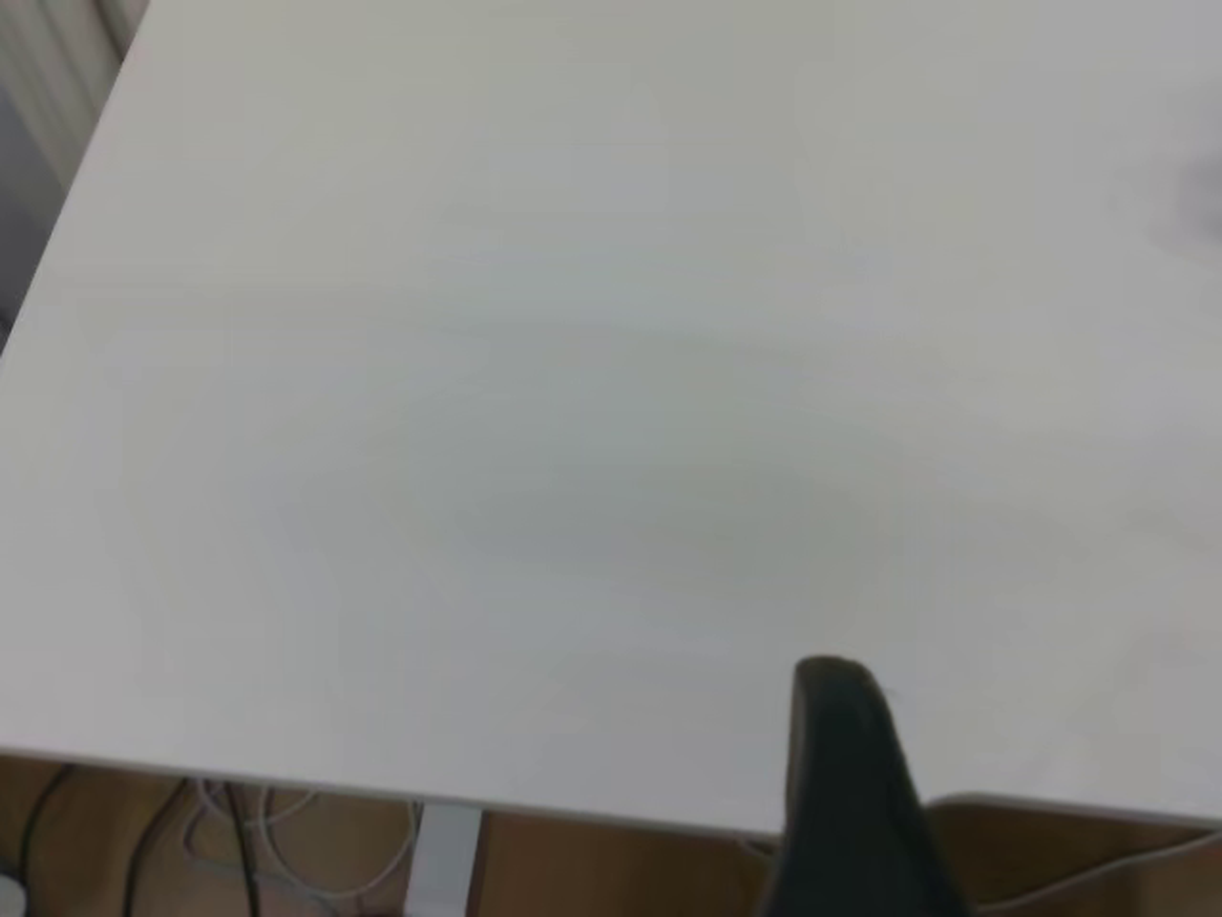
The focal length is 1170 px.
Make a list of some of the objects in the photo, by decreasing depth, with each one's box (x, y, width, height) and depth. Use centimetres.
black cable: [122, 779, 67, 138], 149.3 cm
white cable: [256, 787, 162, 113], 149.0 cm

